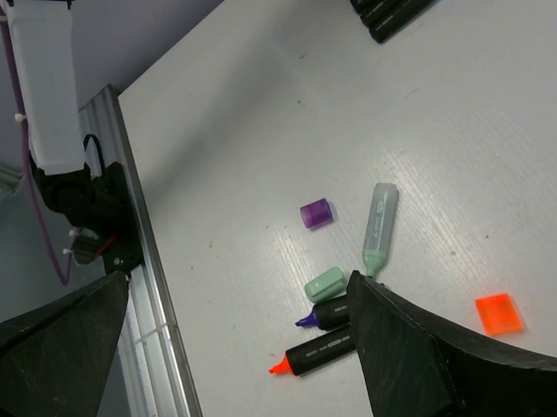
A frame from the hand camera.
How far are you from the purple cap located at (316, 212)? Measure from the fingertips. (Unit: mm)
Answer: Approximately 295 mm.
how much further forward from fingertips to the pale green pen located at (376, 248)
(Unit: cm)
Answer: Approximately 15.6 cm.
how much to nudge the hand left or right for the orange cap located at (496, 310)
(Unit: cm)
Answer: 21.1 cm right.
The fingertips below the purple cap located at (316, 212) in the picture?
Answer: Yes.
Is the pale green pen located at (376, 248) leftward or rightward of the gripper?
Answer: Right.
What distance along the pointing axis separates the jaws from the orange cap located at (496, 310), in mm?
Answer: Approximately 77 mm.
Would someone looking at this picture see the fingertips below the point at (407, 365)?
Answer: No.
